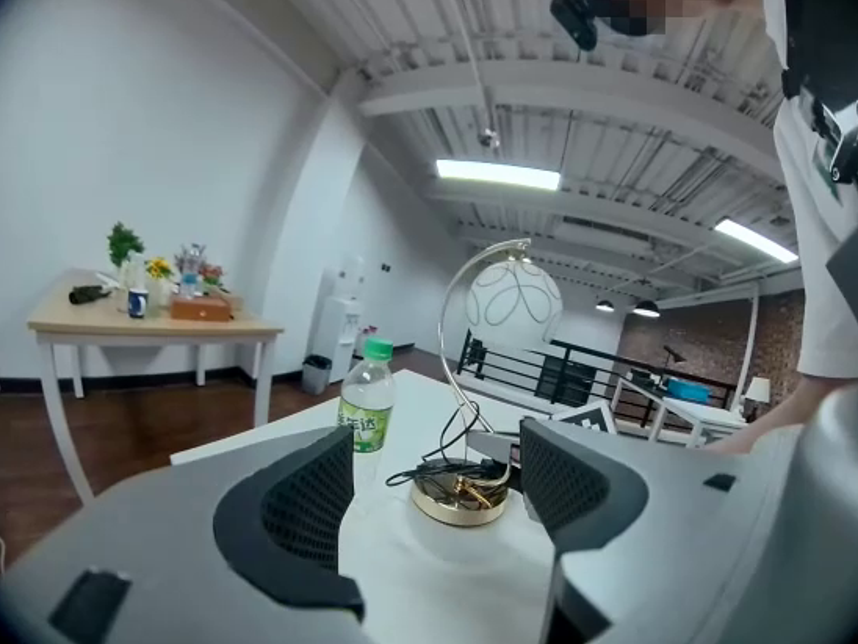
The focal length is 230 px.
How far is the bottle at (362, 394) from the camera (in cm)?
24.7
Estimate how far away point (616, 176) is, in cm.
223.7
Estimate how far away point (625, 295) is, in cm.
497.6
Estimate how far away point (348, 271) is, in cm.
231.3
